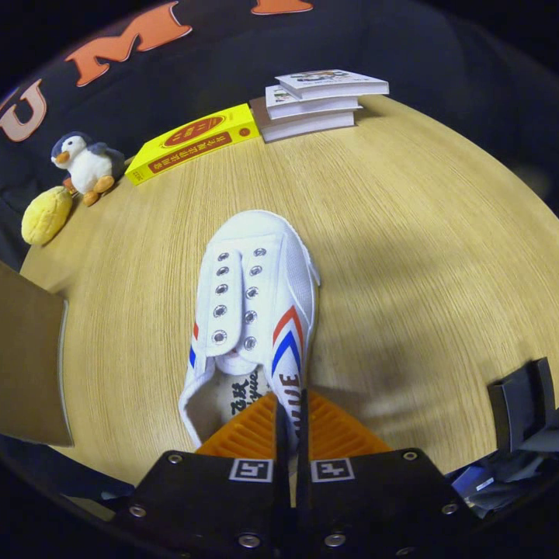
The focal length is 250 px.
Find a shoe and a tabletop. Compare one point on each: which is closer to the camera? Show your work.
Shoe: pixel (252, 310), depth: about 15.6 cm
Tabletop: pixel (431, 257), depth: about 19.5 cm
Depths: 15.6 < 19.5
Closer: shoe
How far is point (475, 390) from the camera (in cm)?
13.8
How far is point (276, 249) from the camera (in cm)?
17.3
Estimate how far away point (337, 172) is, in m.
0.27
